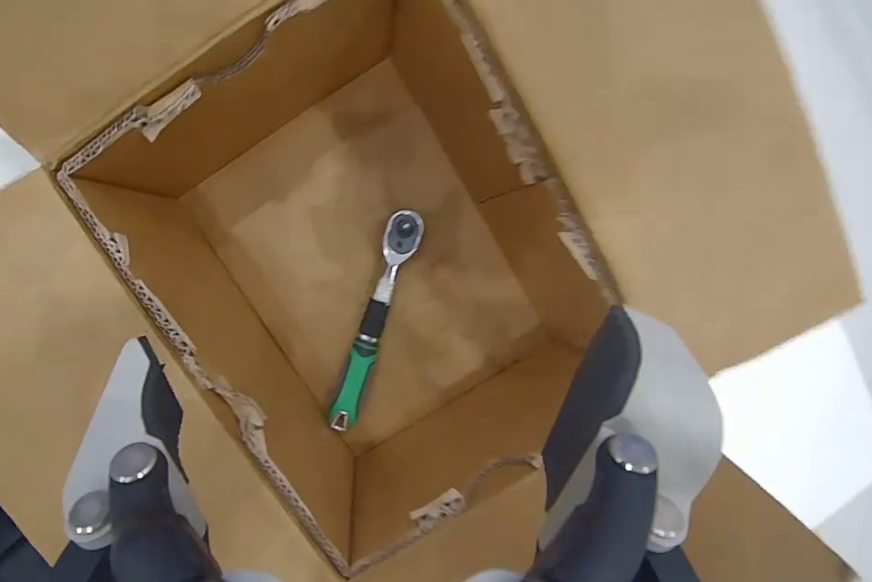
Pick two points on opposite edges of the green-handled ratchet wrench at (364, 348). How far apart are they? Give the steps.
Actual size ≈ 20.7 cm
Edge pixels: (337, 431), (411, 210)
Size in pixels = √((411 - 337)² + (431 - 210)²) = 233 px
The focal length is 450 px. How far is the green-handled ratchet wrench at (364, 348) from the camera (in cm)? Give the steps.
Depth = focal length × actual size / size in pixels = 450 × 20.7 / 233 = 40.0 cm
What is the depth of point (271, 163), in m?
0.38
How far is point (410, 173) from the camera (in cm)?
38.9
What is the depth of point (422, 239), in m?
0.40
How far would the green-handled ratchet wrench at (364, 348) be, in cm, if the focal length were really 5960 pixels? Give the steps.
Depth = focal length × actual size / size in pixels = 5960 × 20.7 / 233 = 529.5 cm
